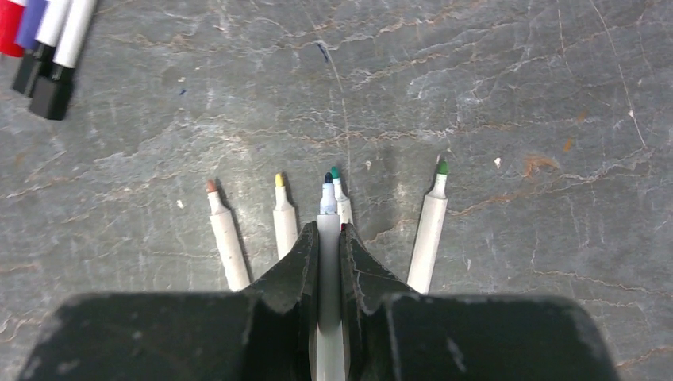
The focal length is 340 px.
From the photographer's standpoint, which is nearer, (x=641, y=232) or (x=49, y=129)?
(x=641, y=232)

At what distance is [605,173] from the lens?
0.616ft

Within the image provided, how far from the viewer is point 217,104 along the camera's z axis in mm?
202

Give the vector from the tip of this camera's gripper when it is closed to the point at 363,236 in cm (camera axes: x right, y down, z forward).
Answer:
(1.8, 1.0, 5.5)

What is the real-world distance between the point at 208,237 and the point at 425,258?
13.3 cm

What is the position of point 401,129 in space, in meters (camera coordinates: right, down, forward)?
(0.038, -0.035, 0.194)

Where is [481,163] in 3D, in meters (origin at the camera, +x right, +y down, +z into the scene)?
(0.083, -0.016, 0.193)

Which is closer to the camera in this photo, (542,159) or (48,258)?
(542,159)

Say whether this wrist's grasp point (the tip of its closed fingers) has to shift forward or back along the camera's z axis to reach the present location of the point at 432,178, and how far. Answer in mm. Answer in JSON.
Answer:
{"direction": "forward", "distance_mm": 47}

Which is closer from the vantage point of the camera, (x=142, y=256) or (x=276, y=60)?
(x=276, y=60)

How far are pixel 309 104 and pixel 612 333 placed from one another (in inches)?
8.75

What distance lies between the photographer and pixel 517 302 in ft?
0.11

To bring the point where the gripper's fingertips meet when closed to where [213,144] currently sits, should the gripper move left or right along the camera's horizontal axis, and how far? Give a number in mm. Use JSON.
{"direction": "left", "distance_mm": 71}

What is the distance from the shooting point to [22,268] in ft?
0.75

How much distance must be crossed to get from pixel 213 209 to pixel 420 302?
0.19 meters

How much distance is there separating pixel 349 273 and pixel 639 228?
7.64 inches

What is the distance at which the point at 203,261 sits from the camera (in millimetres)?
216

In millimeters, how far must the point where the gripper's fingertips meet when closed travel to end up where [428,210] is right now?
71

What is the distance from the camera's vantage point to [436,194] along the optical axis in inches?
7.61

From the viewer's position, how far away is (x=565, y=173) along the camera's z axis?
190 millimetres

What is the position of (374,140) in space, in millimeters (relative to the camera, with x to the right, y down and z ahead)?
(23, -29, 196)

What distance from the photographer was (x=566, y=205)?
192 millimetres

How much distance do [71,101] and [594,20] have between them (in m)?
0.30

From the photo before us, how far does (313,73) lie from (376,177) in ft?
0.23

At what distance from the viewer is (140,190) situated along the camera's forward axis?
0.21 meters
